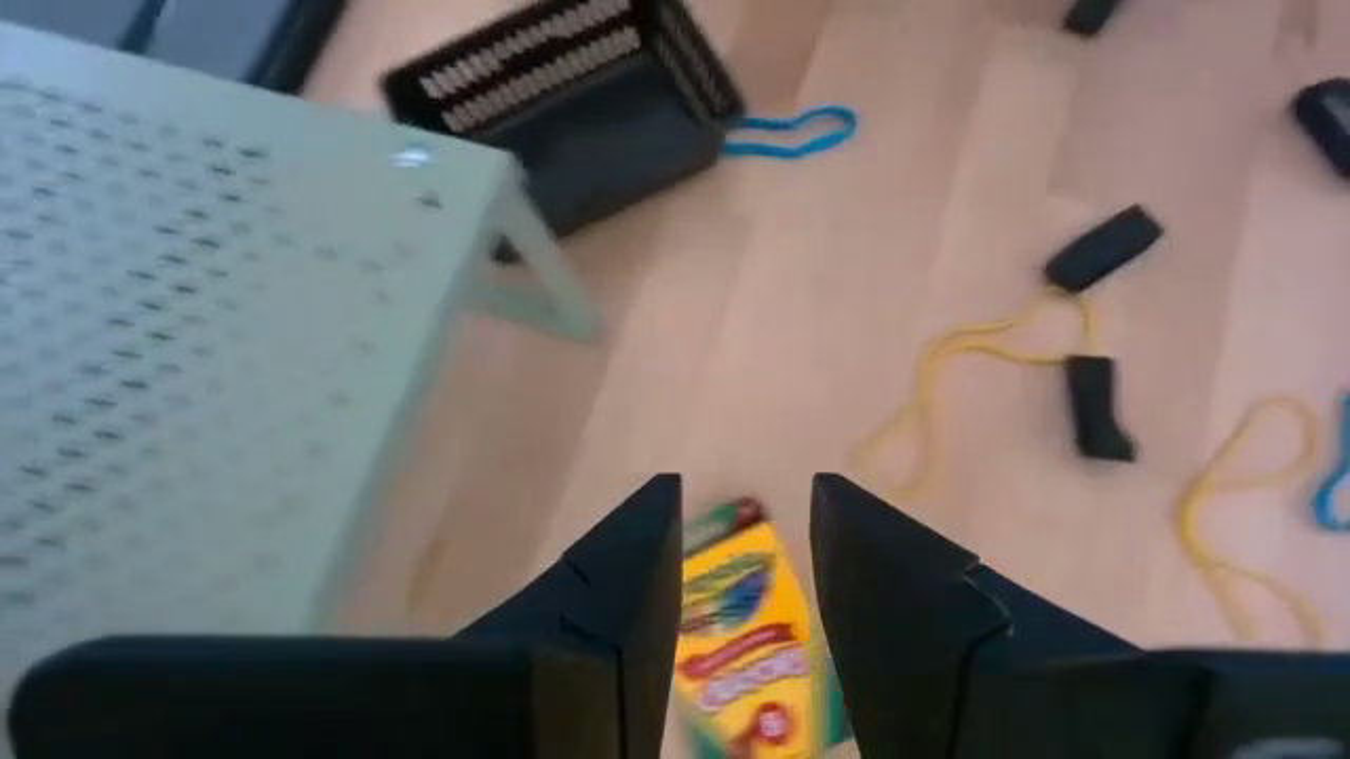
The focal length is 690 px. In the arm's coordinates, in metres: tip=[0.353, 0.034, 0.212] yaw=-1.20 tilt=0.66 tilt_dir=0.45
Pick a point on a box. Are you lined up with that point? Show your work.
Box: pixel (739, 620)
Spot straight below the gripper: (737, 567)
Gap right in the image ≈ 0.001 m
Gap up in the image ≈ -0.023 m
Image right, in the arm's axes = (cos(yaw), sin(yaw)) = (cos(-1.20), sin(-1.20)) = (0.362, -0.932)
Image up, in the arm's axes = (-sin(yaw), cos(yaw)) = (0.932, 0.362)
Move = gap right × image right + gap up × image up = 0.001 × (0.362, -0.932) + (-0.023) × (0.932, 0.362) = (-0.021, -0.009) m
Target = tip + move = (0.353, 0.034) + (-0.021, -0.009) = (0.332, 0.025) m
Distance to move = √((-0.021)² + (-0.009)²) = 0.023 m
Lined up (within 0.02 m)? 0.023 ≥ 0.02, so no
